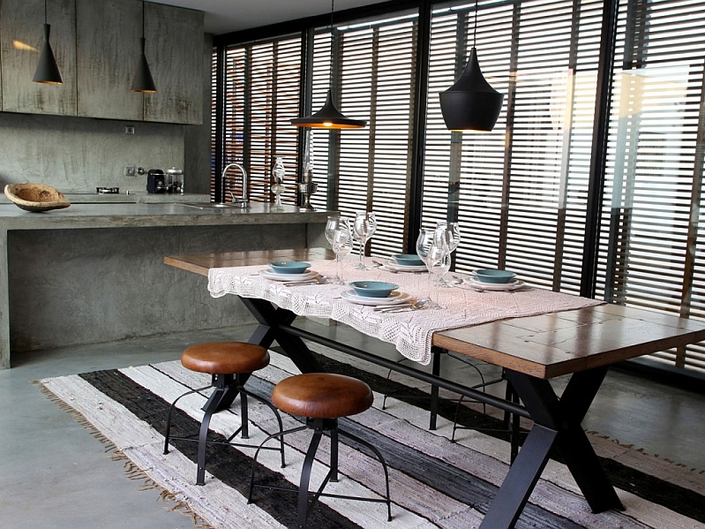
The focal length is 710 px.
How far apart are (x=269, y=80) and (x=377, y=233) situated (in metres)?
2.21

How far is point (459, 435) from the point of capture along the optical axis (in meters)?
3.33

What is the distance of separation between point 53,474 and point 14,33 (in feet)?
15.2

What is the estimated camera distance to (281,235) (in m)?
5.76

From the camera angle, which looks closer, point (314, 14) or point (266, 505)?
point (266, 505)

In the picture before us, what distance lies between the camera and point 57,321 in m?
4.71

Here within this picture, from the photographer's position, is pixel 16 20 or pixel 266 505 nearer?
pixel 266 505

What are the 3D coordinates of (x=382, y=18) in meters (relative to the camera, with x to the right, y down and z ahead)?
(0.26, -2.09, 6.04)

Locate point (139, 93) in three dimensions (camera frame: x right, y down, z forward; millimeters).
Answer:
(-2042, -1644, 6865)

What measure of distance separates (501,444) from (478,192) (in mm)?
2489

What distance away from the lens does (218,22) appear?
287 inches

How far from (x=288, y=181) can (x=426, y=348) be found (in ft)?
17.0

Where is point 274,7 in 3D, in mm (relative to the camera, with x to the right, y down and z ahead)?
(-704, -2330, 6460)

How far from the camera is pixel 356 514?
2.55 metres

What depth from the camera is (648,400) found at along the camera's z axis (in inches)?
160

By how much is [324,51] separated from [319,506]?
4974 millimetres

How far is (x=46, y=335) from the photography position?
4676 mm

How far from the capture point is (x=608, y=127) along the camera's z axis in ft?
14.9

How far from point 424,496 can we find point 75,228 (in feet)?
9.53

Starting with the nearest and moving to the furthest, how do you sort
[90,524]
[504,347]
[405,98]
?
[504,347] < [90,524] < [405,98]

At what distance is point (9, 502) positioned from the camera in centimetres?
260

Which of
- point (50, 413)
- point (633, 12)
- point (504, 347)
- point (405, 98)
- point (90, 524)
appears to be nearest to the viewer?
point (504, 347)

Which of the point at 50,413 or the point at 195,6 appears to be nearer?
the point at 50,413
